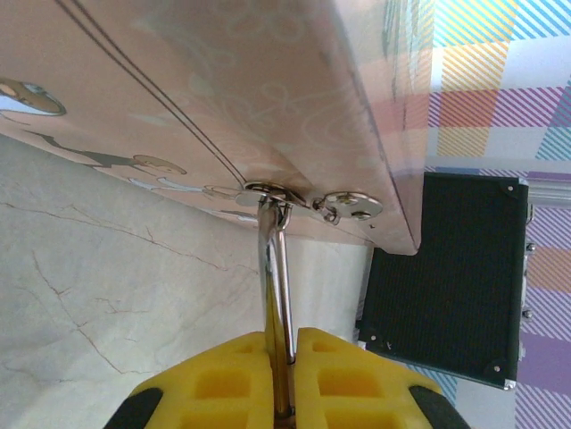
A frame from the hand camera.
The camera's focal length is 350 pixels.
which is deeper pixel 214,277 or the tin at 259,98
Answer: pixel 214,277
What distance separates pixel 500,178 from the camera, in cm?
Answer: 52.2 cm
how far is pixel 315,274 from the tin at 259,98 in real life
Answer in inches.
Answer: 11.6 in
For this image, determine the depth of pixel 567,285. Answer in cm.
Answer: 63.0 cm
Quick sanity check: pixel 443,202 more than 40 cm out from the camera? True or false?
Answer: true
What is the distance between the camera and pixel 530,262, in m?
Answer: 0.668 m
